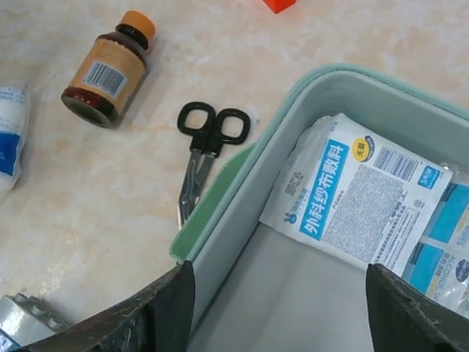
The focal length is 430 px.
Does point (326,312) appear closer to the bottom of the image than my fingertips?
Yes
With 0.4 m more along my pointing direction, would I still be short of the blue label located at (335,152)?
No
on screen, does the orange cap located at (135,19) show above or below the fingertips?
Above
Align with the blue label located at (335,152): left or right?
Right
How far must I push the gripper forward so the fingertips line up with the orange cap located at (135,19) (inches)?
11.1 in
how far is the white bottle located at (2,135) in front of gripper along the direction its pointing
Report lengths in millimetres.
185 mm
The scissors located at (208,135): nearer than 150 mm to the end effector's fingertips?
No
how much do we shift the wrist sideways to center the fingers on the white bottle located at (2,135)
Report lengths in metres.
0.226 m to the left
